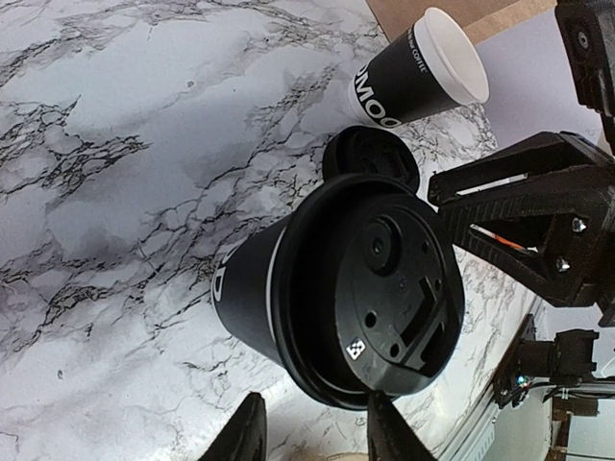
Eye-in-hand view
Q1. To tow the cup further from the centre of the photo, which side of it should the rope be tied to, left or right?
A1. right

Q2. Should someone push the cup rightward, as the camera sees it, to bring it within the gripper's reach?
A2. no

